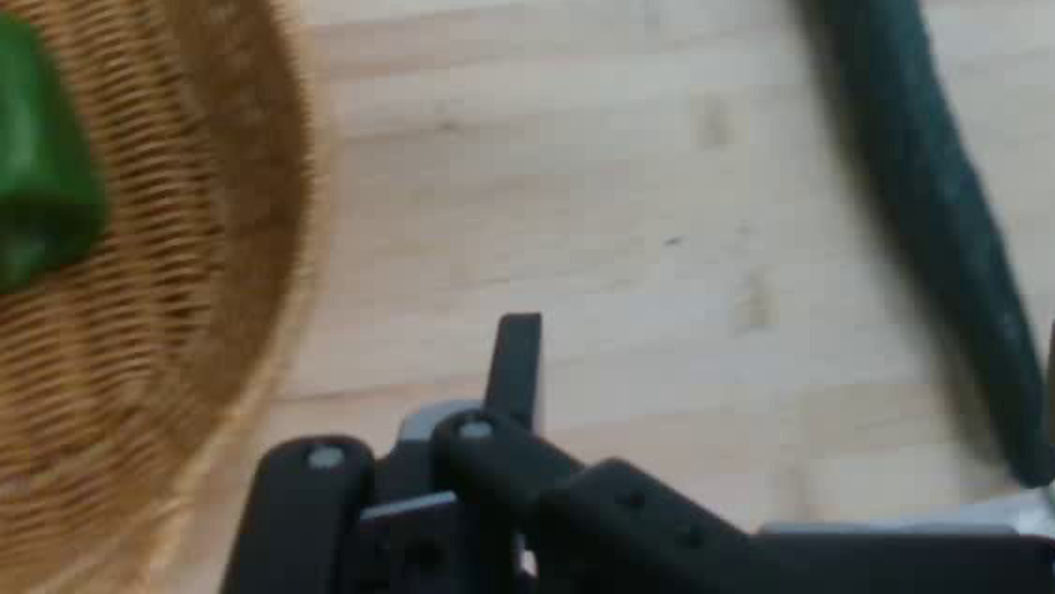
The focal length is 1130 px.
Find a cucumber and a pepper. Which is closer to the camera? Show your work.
Cucumber: pixel (896, 68), depth ≈ 41.9 cm
Pepper: pixel (38, 171), depth ≈ 35.1 cm
Comparison: 35.1 < 41.9
Closer to the camera: pepper
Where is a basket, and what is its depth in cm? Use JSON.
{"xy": [207, 238], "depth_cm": 41.0}
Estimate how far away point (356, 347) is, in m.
0.412
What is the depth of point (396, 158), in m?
0.435
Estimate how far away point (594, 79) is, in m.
0.449
